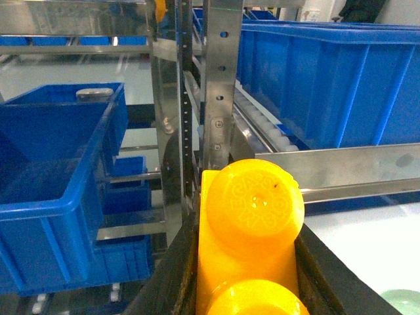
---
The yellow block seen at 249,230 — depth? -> 7 cm
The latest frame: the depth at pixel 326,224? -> 50 cm
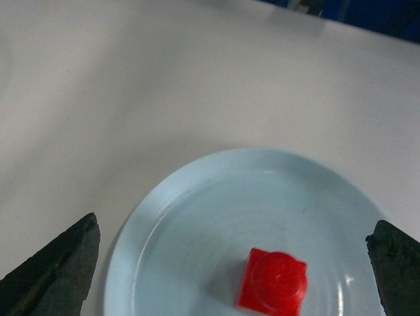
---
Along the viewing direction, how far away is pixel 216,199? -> 23 cm
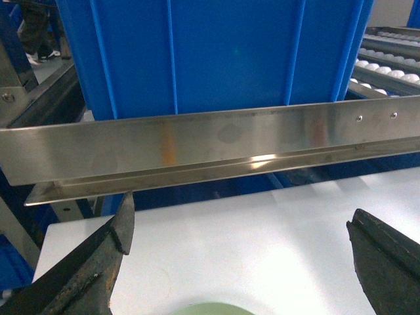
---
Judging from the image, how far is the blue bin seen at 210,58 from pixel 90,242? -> 24 cm
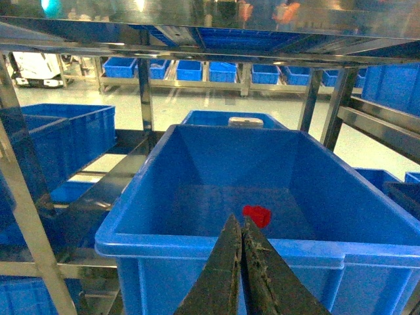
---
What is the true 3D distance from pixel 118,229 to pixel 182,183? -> 45 cm
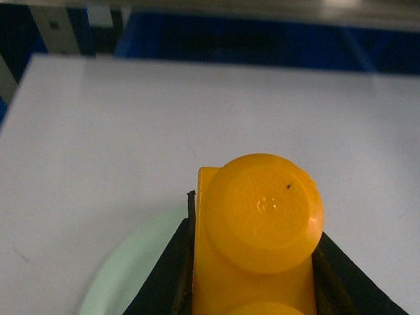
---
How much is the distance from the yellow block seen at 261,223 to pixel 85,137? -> 24 cm
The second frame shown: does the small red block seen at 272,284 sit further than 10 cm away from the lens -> Yes
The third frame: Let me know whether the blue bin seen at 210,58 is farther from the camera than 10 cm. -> Yes
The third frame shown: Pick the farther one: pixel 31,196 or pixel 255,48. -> Pixel 31,196
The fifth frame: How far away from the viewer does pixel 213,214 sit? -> 7 cm
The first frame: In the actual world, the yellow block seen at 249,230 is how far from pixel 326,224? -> 49 cm
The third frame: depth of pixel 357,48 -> 31 cm
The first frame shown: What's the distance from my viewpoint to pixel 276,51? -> 52 cm
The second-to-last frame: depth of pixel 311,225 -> 57 cm
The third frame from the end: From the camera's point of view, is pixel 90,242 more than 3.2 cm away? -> Yes
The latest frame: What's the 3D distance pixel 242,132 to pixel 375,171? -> 12 cm
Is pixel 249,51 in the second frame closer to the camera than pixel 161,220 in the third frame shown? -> Yes
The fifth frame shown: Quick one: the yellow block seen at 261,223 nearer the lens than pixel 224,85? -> Yes
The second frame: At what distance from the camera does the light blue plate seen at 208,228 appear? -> 22 cm
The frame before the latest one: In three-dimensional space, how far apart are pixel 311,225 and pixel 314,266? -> 35 cm
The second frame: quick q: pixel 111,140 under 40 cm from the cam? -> Yes
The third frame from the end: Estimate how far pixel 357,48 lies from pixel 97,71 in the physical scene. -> 29 cm
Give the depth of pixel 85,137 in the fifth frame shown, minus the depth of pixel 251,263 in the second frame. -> 11 cm
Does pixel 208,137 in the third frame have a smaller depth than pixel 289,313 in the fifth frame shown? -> No
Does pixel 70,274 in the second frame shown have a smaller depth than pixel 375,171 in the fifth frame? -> Yes
